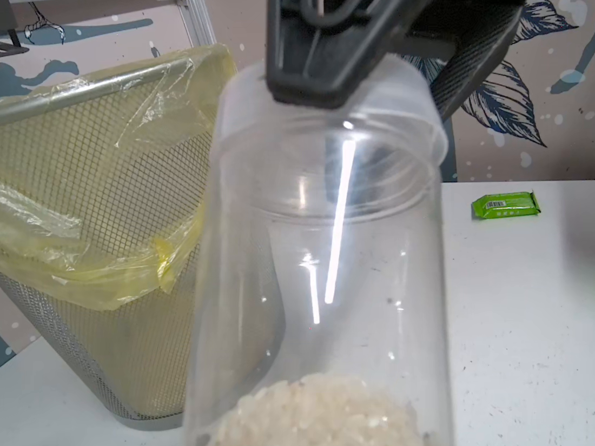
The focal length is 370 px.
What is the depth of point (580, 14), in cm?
48.6
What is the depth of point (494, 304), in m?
0.39
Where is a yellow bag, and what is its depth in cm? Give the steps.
Location: (49, 178)
Edges: (44, 88), (106, 309)
Apparent size = √((106 − 44)² + (309 − 88)²) = 230 px
Real size ≈ 13.4 cm
Depth = focal length × real size / apparent size = 370 × 13.4 / 230 = 21.6 cm
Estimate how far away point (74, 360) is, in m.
0.32
